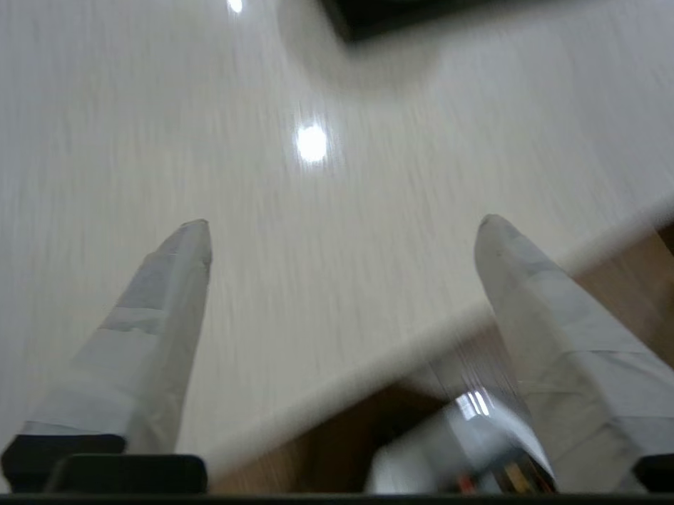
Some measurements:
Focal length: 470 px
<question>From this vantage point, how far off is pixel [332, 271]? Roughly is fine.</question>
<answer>I'd estimate 22 centimeters.</answer>
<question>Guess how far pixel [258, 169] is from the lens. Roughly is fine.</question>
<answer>Its depth is about 23 centimeters.</answer>
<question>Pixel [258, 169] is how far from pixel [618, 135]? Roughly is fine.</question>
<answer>Roughly 21 centimeters.</answer>
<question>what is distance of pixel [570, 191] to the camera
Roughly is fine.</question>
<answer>Approximately 27 centimeters.</answer>
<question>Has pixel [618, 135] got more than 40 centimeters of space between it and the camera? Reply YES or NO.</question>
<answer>NO</answer>
